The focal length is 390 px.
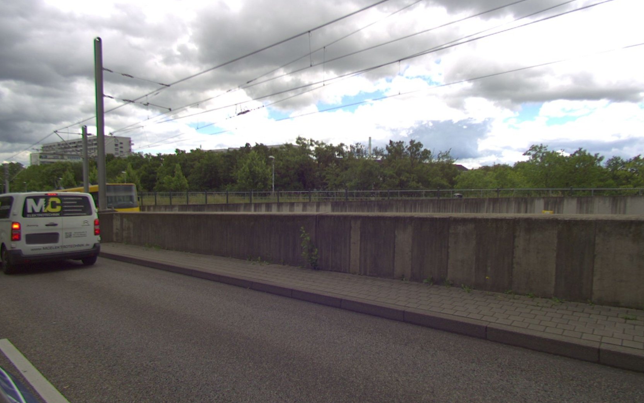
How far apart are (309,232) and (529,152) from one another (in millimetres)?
35979

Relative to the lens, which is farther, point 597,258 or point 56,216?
point 56,216

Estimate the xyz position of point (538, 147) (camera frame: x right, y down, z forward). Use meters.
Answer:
(20.32, -4.95, 36.20)

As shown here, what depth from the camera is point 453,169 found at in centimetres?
6453

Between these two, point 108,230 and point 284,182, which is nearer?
point 108,230

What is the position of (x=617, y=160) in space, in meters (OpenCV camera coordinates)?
(56.60, -7.62, 73.62)

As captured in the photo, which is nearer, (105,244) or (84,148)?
(105,244)

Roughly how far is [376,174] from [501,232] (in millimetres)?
50378

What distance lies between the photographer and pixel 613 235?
449 cm

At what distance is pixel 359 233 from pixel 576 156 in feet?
113

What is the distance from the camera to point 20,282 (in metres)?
7.80

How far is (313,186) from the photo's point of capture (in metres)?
73.2

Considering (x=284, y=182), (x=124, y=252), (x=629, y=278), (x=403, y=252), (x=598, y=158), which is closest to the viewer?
(x=629, y=278)

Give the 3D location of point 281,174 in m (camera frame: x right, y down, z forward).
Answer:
(-6.41, -4.27, 61.48)

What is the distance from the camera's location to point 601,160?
32.9 meters

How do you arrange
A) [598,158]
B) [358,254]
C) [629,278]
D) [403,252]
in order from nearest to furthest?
[629,278]
[403,252]
[358,254]
[598,158]

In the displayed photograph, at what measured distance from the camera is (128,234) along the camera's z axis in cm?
1273

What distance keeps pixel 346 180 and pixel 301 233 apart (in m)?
48.1

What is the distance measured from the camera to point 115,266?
982cm

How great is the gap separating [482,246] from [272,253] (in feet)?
14.3

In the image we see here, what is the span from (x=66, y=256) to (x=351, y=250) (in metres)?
6.00

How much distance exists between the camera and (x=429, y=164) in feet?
200

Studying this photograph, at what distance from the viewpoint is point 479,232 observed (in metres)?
5.44
